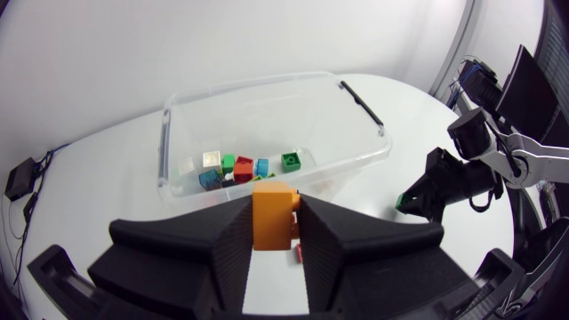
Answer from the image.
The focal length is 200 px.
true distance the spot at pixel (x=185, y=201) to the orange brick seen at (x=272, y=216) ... 11.1 cm
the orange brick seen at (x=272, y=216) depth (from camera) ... 9.6 cm
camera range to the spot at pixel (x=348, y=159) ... 20.6 cm
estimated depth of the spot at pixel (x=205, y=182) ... 31.5 cm
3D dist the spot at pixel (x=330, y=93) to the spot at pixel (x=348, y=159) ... 17.0 cm
